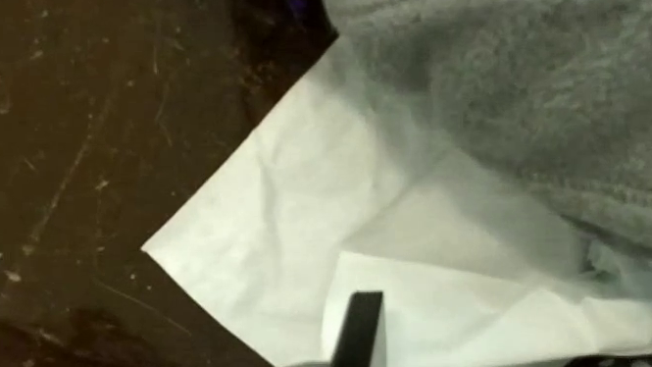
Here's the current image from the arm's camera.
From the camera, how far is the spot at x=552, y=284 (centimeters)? 17.7 centimeters.
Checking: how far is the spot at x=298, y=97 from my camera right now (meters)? About 0.187 meters from the camera.
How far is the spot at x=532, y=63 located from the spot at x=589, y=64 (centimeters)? Estimated: 0.9 centimeters.
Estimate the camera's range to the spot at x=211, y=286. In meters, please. Its depth is about 0.202 meters.
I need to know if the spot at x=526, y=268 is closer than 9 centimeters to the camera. No
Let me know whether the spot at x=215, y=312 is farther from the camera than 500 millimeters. No
